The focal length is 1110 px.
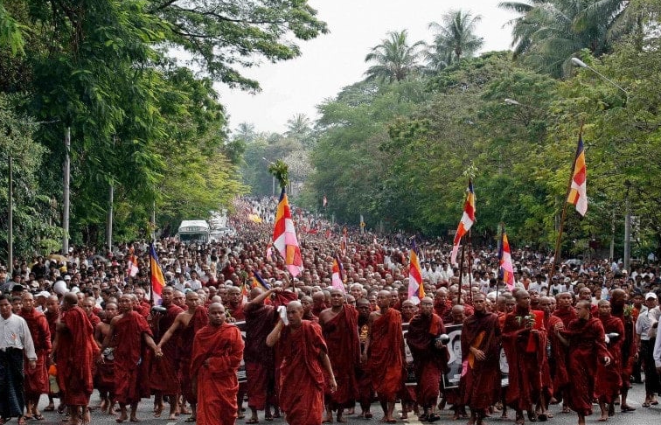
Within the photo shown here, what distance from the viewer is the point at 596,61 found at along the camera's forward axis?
40.8m

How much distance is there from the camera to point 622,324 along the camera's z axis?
14704mm

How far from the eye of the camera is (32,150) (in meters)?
31.1

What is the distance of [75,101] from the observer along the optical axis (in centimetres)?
2745

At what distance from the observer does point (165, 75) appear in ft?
122

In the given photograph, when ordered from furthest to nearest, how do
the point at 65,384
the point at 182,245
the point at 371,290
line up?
the point at 182,245
the point at 371,290
the point at 65,384

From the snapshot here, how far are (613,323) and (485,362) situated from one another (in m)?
2.15

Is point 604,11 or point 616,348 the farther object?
point 604,11

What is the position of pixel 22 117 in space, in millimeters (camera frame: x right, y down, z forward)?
(-8375, -2581, 30202)

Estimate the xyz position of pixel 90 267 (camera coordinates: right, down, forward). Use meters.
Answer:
(-7.59, 1.73, 35.27)

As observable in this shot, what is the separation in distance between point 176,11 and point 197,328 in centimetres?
2480

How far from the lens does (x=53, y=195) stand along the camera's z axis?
39656mm

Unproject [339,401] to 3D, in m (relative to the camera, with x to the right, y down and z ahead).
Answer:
(0.12, 2.37, 13.97)

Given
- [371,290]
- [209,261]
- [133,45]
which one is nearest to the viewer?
[371,290]

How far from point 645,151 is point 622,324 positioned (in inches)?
636

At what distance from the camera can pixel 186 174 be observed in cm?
5116

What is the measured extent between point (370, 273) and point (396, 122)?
46.9 metres

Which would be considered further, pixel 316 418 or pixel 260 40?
pixel 260 40

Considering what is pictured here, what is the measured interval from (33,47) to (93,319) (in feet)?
54.3

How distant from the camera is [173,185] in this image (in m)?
56.2

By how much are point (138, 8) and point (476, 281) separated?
11.2 m

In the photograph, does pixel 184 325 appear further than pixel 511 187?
No

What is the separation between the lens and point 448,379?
48.0ft
